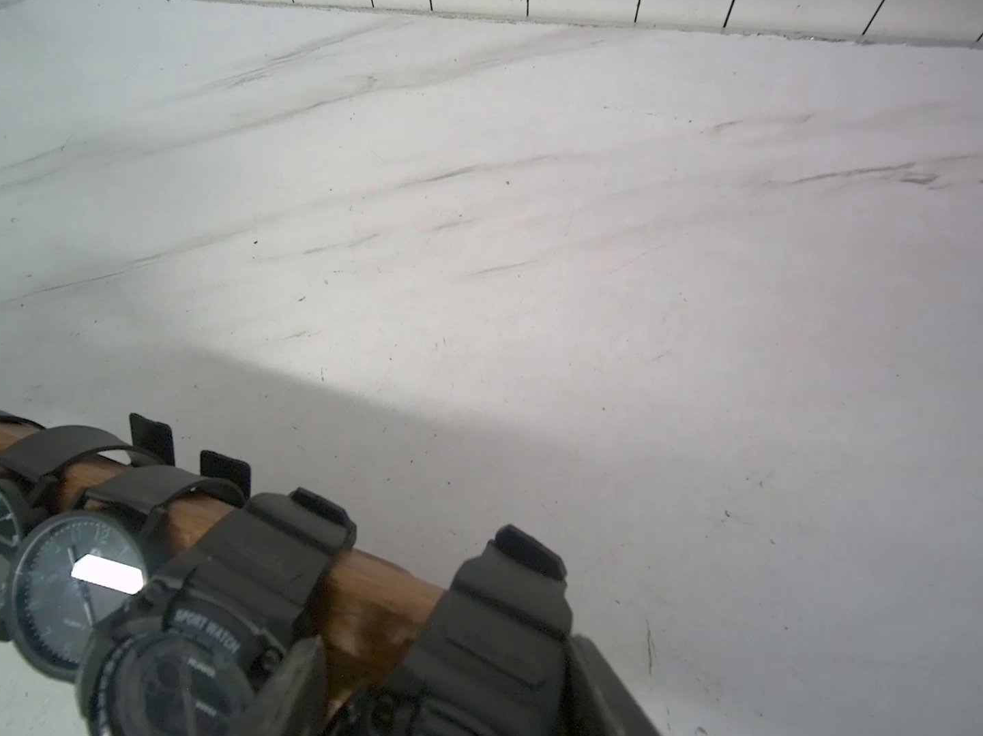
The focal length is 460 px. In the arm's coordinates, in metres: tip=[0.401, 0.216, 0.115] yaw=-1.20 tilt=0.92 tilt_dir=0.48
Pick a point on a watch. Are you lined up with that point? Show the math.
Watch: at (183, 655)
Going straight down, the gripper lands at: (442, 666)
Offset right in the picture ≈ -0.057 m
Offset up in the picture ≈ 0.001 m
Picture right, in the arm's axes = (cos(yaw), sin(yaw)) = (cos(-1.20), sin(-1.20)) = (0.362, -0.932)
Picture up, in the arm's axes = (-sin(yaw), cos(yaw)) = (0.932, 0.362)
Move = offset right · picture right + offset up · picture up = -0.057 · (0.362, -0.932) + 0.001 · (0.932, 0.362) = (-0.020, 0.053) m
Target = tip + move = (0.401, 0.216) + (-0.020, 0.053) = (0.381, 0.269) m
Length of the move = √((-0.020)² + 0.053²) = 0.057 m
Lined up (within 0.02 m)? 0.057 ≥ 0.02, so no
